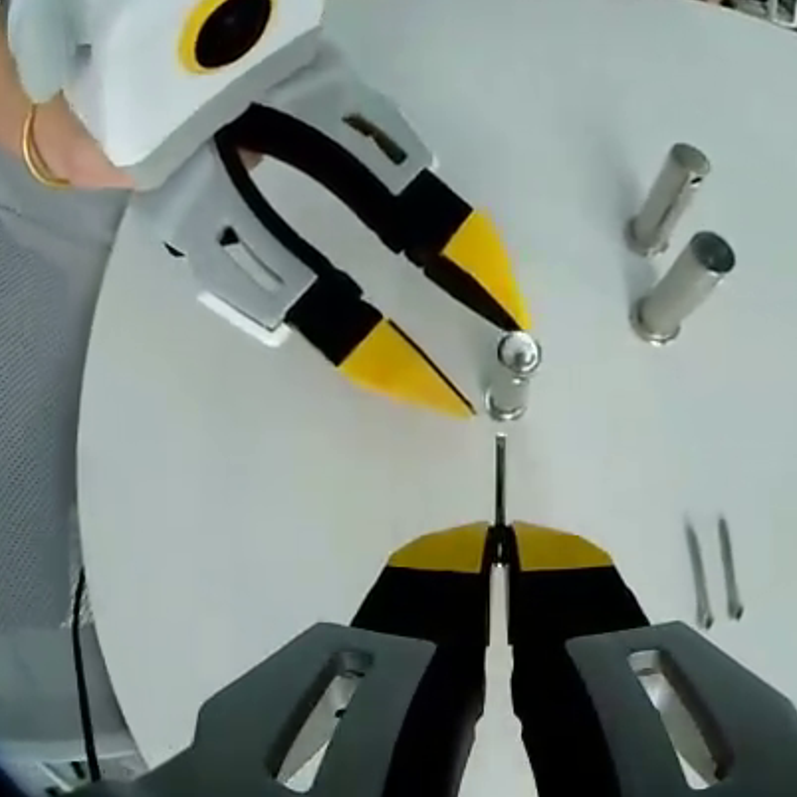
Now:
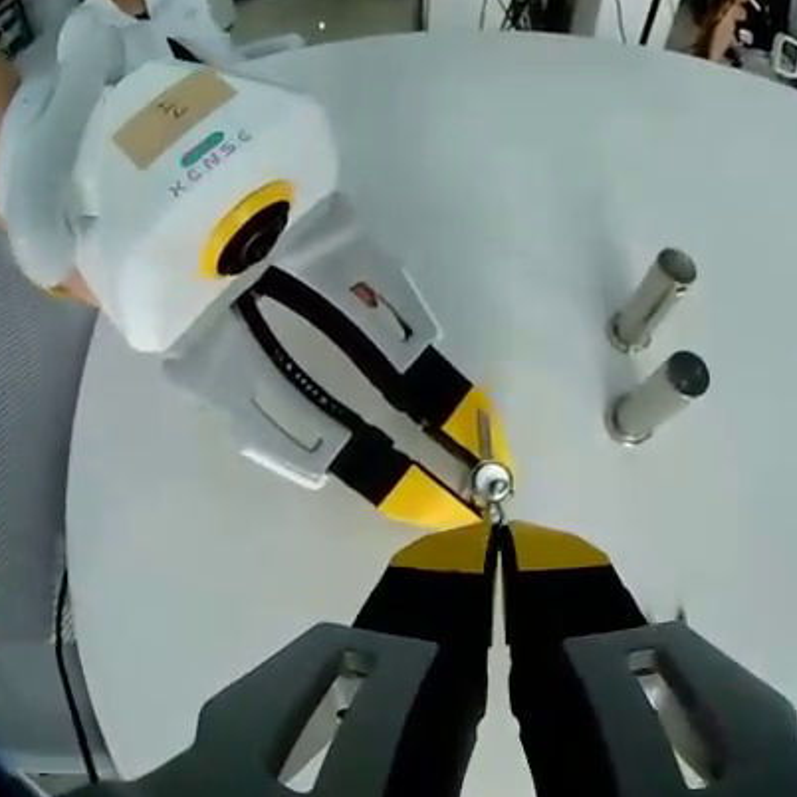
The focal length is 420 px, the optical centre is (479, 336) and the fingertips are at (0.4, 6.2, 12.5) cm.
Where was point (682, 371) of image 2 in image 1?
[707, 250]
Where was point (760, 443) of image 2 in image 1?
[785, 347]
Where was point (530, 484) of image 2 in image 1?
[555, 383]
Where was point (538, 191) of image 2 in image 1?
[545, 112]
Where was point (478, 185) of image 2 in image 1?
[484, 108]
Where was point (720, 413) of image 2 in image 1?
[744, 316]
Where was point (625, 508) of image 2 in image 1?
[655, 410]
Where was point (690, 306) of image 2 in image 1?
[706, 215]
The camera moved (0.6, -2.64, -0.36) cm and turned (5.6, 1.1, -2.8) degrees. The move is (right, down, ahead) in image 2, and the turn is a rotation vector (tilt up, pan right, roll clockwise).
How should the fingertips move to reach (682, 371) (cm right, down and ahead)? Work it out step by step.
Match in image 1: (707, 250)
Lens distortion: too large to triangulate
Estimated depth ≈ 14.2 cm
Right of the camera ≈ 7.5 cm
Down from the camera ≈ 1.3 cm
From the fingertips = (right, down, depth) − fingertips = (7.5, 1.3, 14.2) − (0.4, 6.2, 12.5) = (7.1, -4.9, 1.7) cm
Would the fingertips close on that exact spot? no
